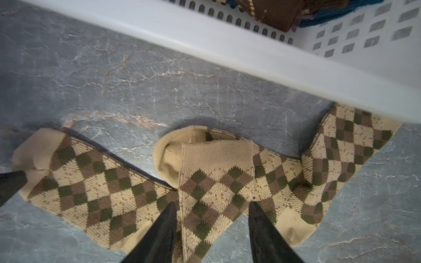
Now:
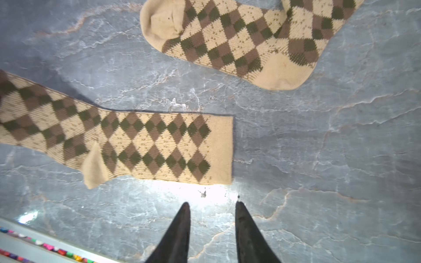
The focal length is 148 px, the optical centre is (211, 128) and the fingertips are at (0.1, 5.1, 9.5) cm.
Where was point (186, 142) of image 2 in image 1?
out of view
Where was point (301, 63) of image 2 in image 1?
[309, 222]
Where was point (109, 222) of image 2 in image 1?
out of view
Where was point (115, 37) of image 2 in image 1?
[117, 152]
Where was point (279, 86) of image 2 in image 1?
[288, 235]
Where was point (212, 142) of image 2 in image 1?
out of view
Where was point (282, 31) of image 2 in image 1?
[299, 193]
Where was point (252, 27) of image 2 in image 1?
[271, 178]
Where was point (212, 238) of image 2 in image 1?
out of view
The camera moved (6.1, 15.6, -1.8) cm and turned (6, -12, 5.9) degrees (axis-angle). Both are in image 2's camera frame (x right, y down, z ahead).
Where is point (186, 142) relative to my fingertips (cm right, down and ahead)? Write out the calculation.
Match in image 1: out of view, so can't triangulate
Depth ~ 17.3 cm
Right of the camera = (x - centre x) * depth / focal length = (186 - 211) * 17.3 / 148 = -2.9 cm
Down from the camera = (y - centre y) * depth / focal length = (142 - 128) * 17.3 / 148 = 1.6 cm
From the fingertips = (right, down, depth) - fingertips = (-2.9, 1.6, 17.3) - (0.1, 5.1, 9.5) = (-3.0, -3.5, 7.8) cm
Between the fingers? no
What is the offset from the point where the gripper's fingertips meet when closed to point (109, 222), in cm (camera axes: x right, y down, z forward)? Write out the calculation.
Match in image 1: out of view, so can't triangulate
Depth ~ 18.6 cm
Right of the camera ~ -12.9 cm
Down from the camera ~ 11.1 cm
From the fingertips = (right, down, depth) - fingertips = (-12.9, 11.1, 18.6) - (0.1, 5.1, 9.5) = (-13.0, 6.0, 9.1) cm
Between the fingers? no
